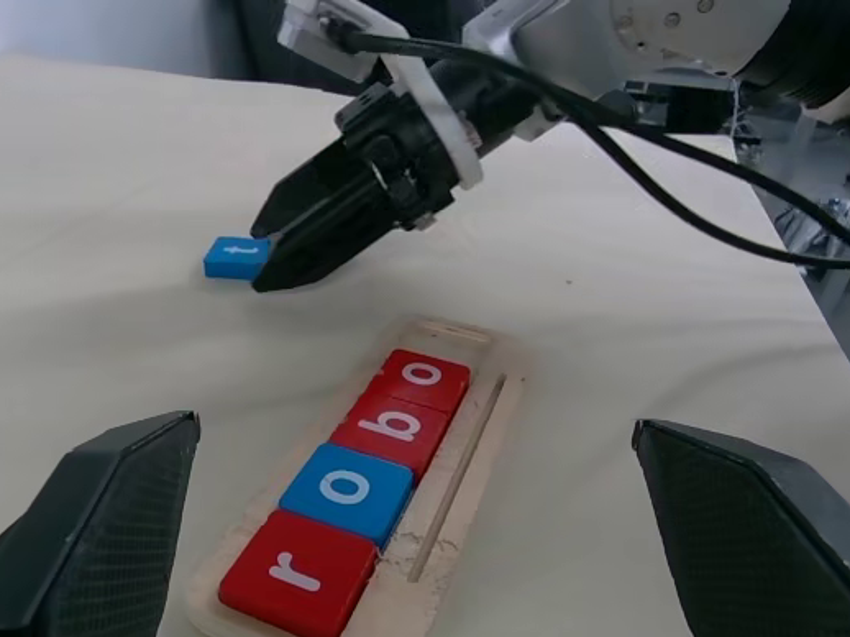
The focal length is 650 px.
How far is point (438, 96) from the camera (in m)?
0.245
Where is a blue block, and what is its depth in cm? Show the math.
Position in the image: (351, 491)
Edge pixels: (301, 471), (400, 510)
Span in the image = sqrt((400 - 301)^2 + (510 - 471)^2) = 106 px
Actual span ≈ 3.1 cm
Distance from the camera = focal length * actual span / span in the image = 650 * 3.1 / 106 = 19.0 cm
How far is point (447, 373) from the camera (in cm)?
23.8
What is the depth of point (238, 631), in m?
0.148
